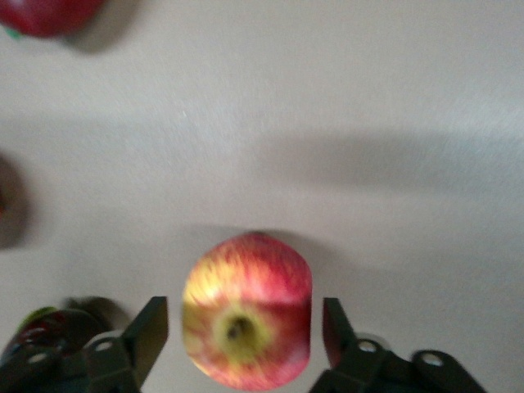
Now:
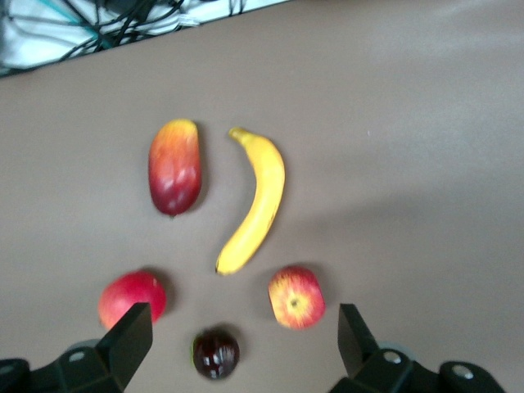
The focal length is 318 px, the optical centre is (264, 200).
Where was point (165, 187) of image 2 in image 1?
out of view
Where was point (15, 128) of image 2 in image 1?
out of view
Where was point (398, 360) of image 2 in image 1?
on the gripper
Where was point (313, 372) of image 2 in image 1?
out of view
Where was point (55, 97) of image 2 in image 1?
out of view
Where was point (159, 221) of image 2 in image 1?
[18, 48]
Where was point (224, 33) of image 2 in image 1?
out of view
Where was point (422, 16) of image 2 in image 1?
out of view
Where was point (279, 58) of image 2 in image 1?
out of view
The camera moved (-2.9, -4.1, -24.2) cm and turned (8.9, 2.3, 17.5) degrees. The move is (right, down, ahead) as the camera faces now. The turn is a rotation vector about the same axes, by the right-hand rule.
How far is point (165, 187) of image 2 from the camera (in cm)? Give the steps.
Same point in image 1: out of view, so can't triangulate
Estimated depth ≈ 38.0 cm
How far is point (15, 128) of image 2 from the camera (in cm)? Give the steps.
Same point in image 1: out of view, so can't triangulate
Estimated depth ≈ 43.8 cm
